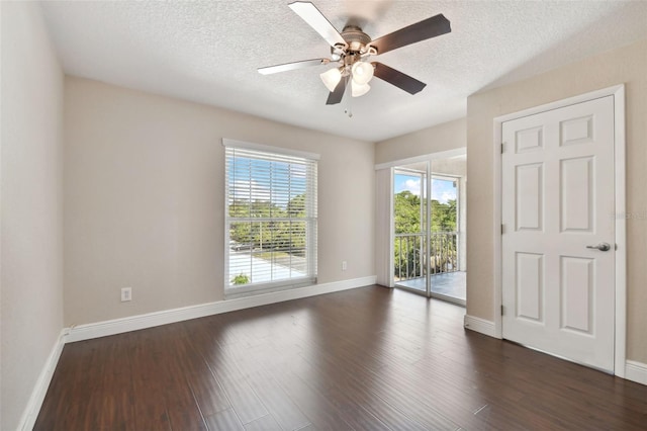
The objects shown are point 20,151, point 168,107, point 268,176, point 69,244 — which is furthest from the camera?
point 268,176

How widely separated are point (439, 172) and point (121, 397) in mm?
4316

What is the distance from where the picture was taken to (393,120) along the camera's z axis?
3.88 metres

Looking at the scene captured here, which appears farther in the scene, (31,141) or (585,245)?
(585,245)

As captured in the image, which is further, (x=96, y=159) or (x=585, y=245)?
(x=96, y=159)

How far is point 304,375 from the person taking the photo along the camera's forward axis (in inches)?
83.7

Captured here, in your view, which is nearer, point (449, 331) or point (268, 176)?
point (449, 331)

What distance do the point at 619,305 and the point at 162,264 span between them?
4072 millimetres

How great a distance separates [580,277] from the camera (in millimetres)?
2326

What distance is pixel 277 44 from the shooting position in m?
2.15

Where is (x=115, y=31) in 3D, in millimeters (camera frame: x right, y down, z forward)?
(-1478, -1305, 2033)

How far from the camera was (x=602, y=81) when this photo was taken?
88.1 inches

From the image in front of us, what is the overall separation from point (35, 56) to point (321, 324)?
3140mm

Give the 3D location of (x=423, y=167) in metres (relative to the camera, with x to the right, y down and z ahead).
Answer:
(1.55, -0.75, 4.44)

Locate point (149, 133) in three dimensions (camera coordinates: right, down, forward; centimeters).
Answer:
(-185, -87, 303)

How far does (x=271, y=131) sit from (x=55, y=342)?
3.06 meters

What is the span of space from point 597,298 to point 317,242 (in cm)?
308

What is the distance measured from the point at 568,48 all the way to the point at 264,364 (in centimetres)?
340

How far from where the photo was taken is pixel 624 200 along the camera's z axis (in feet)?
6.95

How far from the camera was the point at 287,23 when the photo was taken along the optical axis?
6.33 feet

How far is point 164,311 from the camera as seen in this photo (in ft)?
10.2

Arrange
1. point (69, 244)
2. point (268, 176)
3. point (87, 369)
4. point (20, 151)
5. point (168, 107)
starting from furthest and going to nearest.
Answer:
point (268, 176) > point (168, 107) > point (69, 244) > point (87, 369) > point (20, 151)

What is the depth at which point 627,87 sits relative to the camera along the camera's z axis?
6.97 ft
